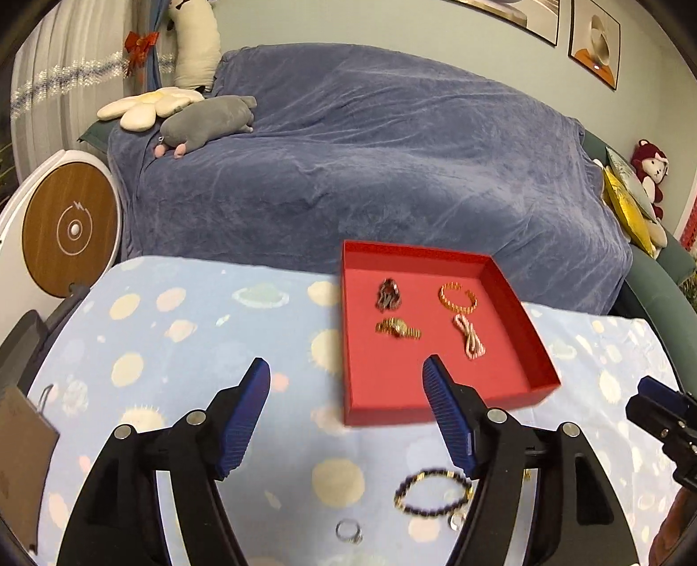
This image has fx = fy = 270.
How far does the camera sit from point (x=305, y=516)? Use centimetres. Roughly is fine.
Roughly 16cm.
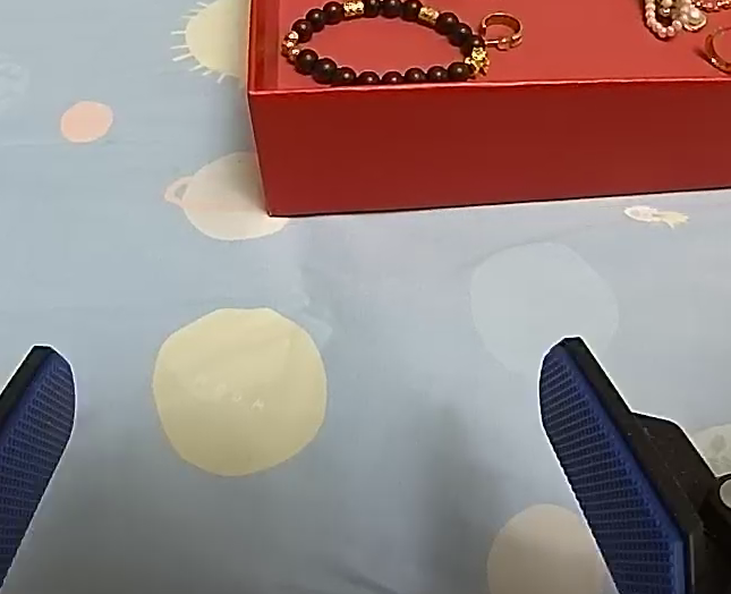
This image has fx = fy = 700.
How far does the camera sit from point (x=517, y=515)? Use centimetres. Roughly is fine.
Roughly 16cm.
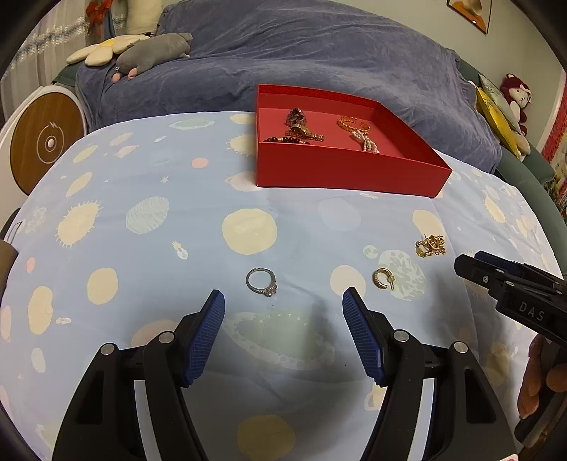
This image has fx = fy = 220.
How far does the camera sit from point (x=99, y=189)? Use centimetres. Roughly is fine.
Roughly 19cm.
